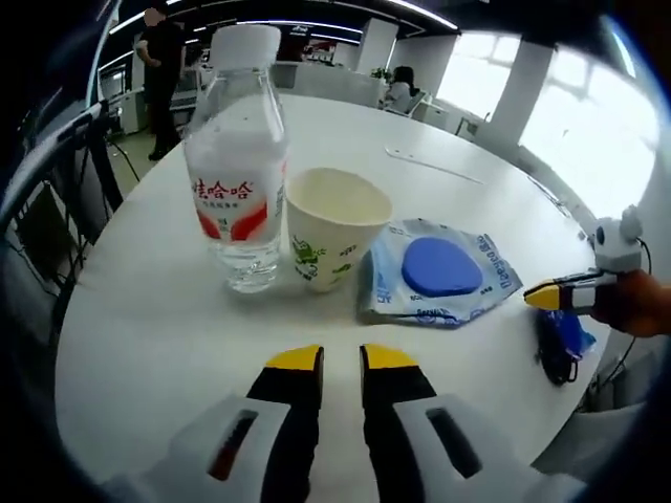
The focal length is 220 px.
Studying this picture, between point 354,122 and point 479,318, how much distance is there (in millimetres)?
608

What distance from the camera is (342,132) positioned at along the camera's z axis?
482 mm

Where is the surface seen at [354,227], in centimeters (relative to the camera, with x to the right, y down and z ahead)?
(0.7, -1.2, 12.6)

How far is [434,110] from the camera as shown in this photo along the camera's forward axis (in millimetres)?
2633

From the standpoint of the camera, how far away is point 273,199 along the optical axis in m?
0.113

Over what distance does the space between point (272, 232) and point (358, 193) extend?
0.071 m

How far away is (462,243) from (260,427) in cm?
28.5

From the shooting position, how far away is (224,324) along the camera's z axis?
0.144m

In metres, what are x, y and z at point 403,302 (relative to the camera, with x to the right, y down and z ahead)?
(0.052, 0.045, 0.180)

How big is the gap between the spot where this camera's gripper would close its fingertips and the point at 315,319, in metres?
0.045

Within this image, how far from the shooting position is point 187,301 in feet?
0.477

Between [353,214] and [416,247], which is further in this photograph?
[416,247]

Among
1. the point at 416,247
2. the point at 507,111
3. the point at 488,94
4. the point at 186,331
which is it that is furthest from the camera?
the point at 488,94

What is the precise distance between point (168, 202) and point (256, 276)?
0.186 metres

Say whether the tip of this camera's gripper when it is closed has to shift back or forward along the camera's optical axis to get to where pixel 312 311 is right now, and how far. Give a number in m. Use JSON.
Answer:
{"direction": "forward", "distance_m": 0.045}

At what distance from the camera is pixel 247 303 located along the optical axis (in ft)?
0.527

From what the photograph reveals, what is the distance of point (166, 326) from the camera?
0.125m

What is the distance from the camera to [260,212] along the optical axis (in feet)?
0.361

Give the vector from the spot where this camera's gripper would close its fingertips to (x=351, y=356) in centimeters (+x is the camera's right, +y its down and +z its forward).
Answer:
(1.0, 2.9, 2.6)

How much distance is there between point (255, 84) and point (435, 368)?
8.78 inches

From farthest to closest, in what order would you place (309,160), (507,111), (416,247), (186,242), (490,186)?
1. (507,111)
2. (490,186)
3. (309,160)
4. (416,247)
5. (186,242)

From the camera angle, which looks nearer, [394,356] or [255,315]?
[394,356]

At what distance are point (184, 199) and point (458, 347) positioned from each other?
34.7 cm

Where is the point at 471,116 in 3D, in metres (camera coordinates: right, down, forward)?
(2.052, -2.101, 2.600)

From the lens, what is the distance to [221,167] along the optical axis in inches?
3.33

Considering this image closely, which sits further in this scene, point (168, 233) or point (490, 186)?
point (490, 186)

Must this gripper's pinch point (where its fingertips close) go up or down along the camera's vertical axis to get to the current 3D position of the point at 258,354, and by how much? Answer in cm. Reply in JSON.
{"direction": "down", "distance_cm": 2.4}
